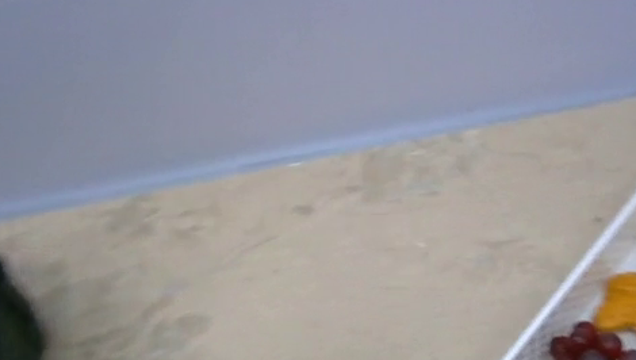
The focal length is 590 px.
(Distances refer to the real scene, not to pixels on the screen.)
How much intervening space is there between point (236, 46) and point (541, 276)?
1.201ft

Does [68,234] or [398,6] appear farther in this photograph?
[68,234]

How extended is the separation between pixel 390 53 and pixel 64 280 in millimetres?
414

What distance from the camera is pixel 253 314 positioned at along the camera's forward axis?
0.570 m

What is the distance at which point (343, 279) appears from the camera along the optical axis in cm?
57.2

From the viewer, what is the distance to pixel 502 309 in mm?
510

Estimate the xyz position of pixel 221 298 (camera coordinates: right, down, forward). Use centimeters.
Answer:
(-9.3, 11.7, 59.1)

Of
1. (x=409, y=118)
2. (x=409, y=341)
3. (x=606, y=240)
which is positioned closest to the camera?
(x=606, y=240)

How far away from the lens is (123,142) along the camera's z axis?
2.247ft

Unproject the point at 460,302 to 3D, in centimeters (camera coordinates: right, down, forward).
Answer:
(13.2, 11.3, 52.4)

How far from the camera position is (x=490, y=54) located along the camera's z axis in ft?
2.026

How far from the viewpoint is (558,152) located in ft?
1.999

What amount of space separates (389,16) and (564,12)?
0.180 metres

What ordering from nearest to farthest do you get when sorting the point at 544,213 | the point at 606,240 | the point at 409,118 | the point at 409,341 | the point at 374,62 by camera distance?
the point at 606,240, the point at 409,341, the point at 544,213, the point at 374,62, the point at 409,118

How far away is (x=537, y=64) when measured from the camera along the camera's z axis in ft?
2.057

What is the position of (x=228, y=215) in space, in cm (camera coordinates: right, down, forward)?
(-9.5, 4.0, 65.9)

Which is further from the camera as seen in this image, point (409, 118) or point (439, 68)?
point (409, 118)

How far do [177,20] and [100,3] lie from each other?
64 mm

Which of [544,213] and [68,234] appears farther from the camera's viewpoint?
[68,234]

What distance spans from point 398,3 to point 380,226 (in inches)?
8.55

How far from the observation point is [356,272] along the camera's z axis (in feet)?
1.879

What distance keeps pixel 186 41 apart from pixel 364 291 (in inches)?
11.48

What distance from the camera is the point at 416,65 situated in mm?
624
